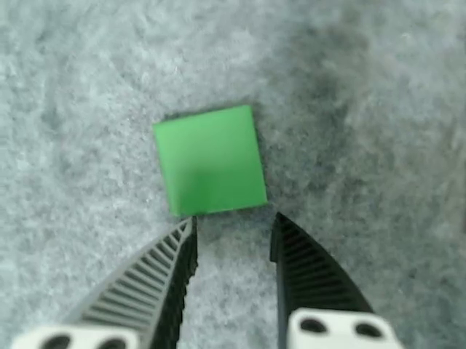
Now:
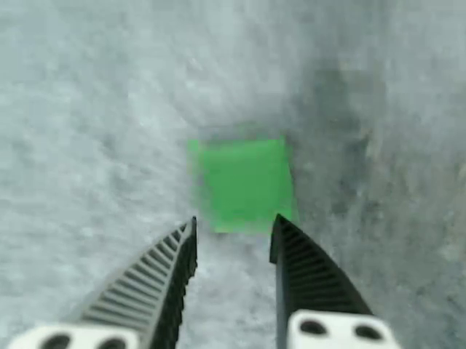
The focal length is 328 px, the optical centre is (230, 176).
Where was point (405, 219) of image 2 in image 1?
[392, 196]
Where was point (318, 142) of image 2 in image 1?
[291, 111]
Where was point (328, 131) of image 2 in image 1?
[301, 98]
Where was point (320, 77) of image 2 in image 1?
[289, 34]
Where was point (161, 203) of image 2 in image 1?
[117, 189]
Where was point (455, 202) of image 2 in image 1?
[448, 173]
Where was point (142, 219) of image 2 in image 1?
[97, 208]
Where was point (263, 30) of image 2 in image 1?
out of view
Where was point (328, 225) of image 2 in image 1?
[305, 205]
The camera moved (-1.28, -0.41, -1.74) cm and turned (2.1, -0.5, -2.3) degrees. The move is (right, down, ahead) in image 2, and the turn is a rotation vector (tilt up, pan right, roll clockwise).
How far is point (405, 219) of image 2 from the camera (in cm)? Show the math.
Same point in image 1: (392, 196)
Lens distortion: small
Corrected for the turn = (392, 196) rotated by (-2.1, 0.5, 2.3) degrees = (395, 215)
Shift in x = 395 − 405 = -10 px
Pixels from centre = 395 − 230 = 165 px
Depth = (focal length × move right − pixels from centre × move ahead) ÷ shift = (328 × (-1.28) − 165 × (-1.74)) ÷ (-10) = (-419.84 − (-287.1)) ÷ (-10) = -132.74 ÷ (-10) = 13.3 cm
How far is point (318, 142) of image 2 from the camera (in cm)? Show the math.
Same point in image 1: (291, 111)
Lens distortion: small
Corrected for the turn = (291, 111) rotated by (-2.1, 0.5, 2.3) degrees = (296, 126)
Shift in x = 296 − 318 = -22 px
Pixels from centre = 296 − 230 = 66 px
Depth = (focal length × move right − pixels from centre × move ahead) ÷ shift = (328 × (-1.28) − 66 × (-1.74)) ÷ (-22) = (-419.84 − (-114.84)) ÷ (-22) = -305 ÷ (-22) = 13.9 cm
